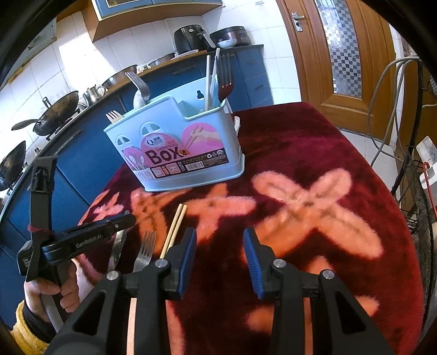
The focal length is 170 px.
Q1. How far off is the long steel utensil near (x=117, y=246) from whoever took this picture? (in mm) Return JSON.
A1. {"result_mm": 205}

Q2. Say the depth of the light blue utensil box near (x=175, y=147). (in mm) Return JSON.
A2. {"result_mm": 213}

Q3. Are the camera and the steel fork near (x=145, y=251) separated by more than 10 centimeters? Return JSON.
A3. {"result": true}

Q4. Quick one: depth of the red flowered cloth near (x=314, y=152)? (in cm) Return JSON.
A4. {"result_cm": 22.7}

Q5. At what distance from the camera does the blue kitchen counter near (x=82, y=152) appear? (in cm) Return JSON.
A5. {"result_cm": 49.6}

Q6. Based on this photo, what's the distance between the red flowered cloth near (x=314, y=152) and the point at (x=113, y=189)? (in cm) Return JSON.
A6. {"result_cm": 41.9}

